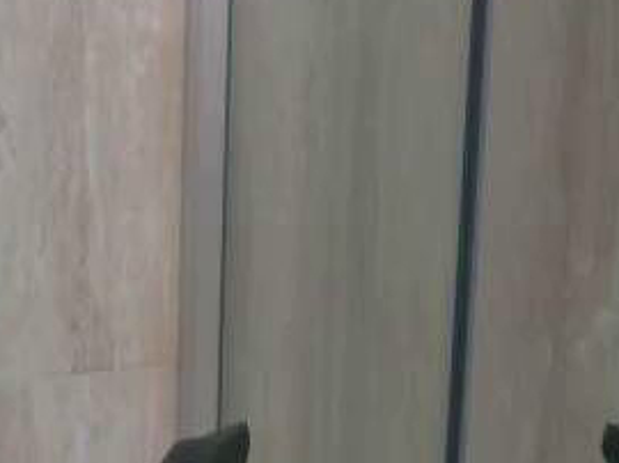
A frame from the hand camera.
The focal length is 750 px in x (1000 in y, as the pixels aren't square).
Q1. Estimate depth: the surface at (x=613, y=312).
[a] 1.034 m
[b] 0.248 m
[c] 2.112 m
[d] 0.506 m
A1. b

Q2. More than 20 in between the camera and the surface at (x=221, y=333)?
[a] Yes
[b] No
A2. a

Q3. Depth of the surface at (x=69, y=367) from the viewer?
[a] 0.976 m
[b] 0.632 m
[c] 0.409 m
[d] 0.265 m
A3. b

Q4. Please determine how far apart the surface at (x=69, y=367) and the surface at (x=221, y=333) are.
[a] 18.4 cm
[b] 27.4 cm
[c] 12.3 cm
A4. c

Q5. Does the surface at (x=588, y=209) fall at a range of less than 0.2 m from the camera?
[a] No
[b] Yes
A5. a

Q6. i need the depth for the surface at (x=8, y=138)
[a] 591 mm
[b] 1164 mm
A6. a

